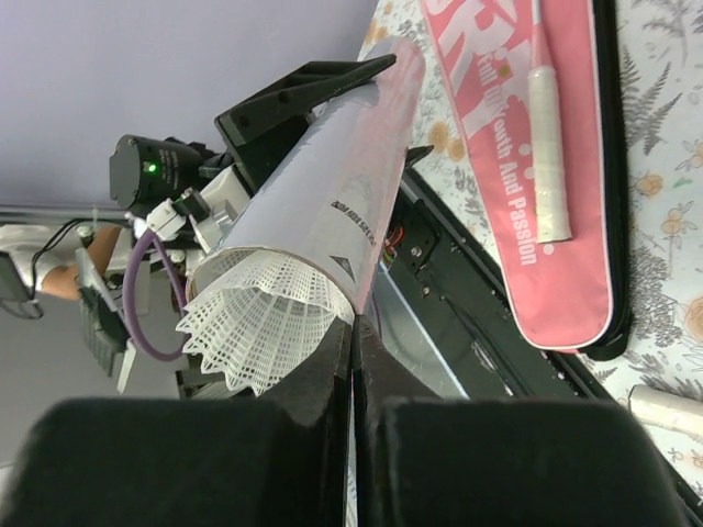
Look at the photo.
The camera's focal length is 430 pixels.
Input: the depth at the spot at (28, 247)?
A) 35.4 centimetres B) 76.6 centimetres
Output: B) 76.6 centimetres
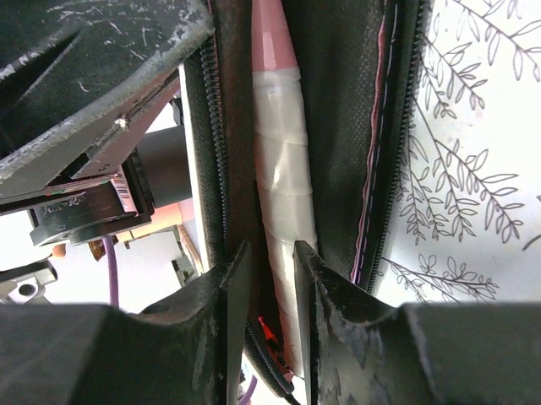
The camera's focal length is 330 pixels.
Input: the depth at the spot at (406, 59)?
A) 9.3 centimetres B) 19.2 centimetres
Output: A) 9.3 centimetres
